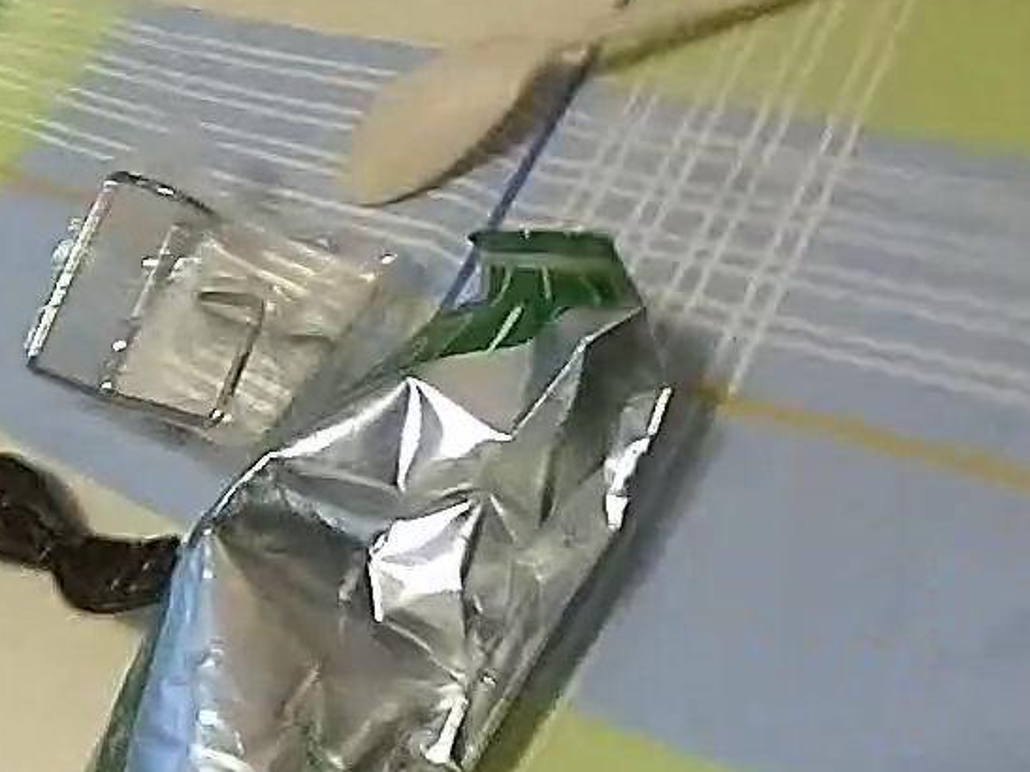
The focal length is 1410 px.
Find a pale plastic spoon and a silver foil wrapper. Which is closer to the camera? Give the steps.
Pale plastic spoon: at (424, 128), depth ≈ 34.4 cm
Silver foil wrapper: at (371, 595), depth ≈ 25.4 cm
Compare the depths: 25.4 < 34.4
Closer: silver foil wrapper
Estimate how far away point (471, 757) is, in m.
0.246
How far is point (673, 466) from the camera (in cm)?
27.6
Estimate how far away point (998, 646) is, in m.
0.231
